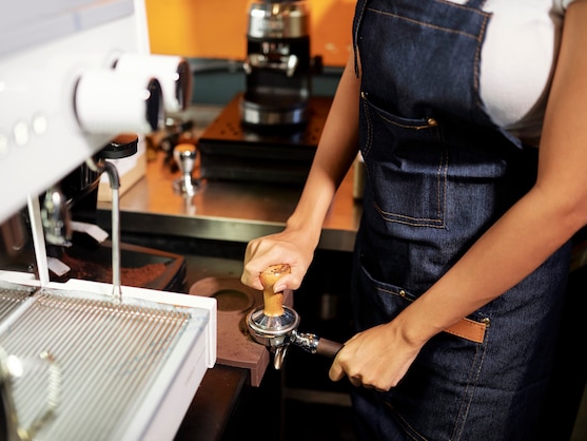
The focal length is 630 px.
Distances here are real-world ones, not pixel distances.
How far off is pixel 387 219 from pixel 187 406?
1.47 feet

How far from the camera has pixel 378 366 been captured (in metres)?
0.95

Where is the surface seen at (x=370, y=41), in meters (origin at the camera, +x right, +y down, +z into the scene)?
(0.11, -0.26, 0.94)

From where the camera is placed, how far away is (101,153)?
74 cm

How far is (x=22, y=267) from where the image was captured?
84 cm

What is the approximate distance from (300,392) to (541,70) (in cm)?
135

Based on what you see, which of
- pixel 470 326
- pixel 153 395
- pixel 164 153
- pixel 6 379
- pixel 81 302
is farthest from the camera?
pixel 164 153

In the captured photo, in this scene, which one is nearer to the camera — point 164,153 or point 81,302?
point 81,302

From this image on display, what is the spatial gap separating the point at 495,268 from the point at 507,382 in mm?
297

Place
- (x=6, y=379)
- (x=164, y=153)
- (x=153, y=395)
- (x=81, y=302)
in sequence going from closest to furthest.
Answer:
1. (x=6, y=379)
2. (x=153, y=395)
3. (x=81, y=302)
4. (x=164, y=153)

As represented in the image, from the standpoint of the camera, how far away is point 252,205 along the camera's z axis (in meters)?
1.45

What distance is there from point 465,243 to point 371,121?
24cm

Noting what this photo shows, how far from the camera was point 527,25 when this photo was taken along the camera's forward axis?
802mm

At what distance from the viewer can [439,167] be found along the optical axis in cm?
94

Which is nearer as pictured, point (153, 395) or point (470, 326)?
point (153, 395)

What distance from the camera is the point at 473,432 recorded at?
1.07m

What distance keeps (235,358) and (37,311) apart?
0.94 ft

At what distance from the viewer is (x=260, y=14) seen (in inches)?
57.2

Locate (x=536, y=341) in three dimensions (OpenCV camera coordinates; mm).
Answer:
(401, 199, 1050)

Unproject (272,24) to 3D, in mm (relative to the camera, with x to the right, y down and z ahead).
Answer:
(-48, -449, 1453)

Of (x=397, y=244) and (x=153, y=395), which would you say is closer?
(x=153, y=395)

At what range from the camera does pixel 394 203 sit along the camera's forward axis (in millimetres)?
1012

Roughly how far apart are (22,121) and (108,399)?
31cm
